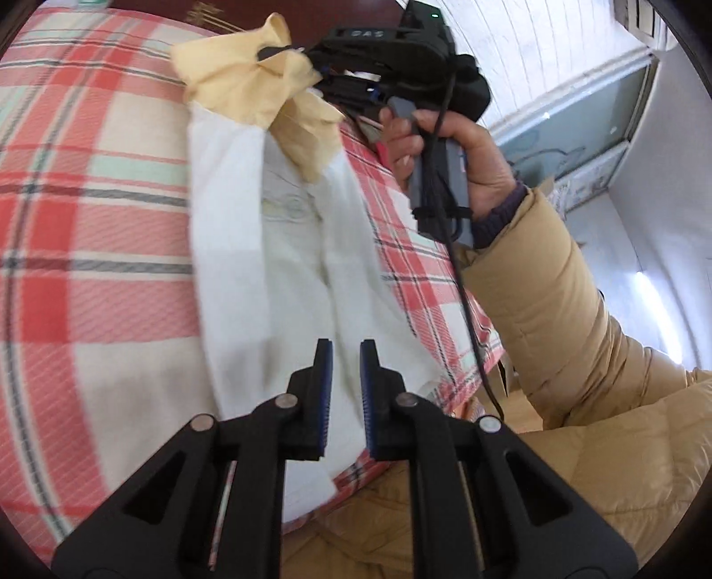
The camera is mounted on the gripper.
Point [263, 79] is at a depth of 6 inches.
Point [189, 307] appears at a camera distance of 6 inches.
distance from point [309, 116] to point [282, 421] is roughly 9 inches
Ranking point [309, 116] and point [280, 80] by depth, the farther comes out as point [309, 116].
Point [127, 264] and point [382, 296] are 9 inches apart.
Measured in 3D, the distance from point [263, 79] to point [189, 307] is 7 inches.
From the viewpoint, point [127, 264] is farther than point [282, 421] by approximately 2 inches.
